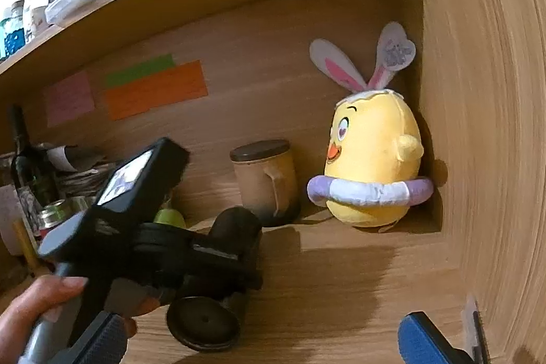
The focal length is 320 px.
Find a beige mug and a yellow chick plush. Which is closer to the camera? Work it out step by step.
Beige mug: at (262, 166), depth: about 44.5 cm
Yellow chick plush: at (370, 183), depth: about 33.6 cm
Depths: 33.6 < 44.5
Closer: yellow chick plush
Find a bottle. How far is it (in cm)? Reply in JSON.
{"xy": [33, 173], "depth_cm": 42.9}
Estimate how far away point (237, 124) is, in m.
0.521
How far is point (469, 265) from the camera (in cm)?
26.8
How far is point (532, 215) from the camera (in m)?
0.148
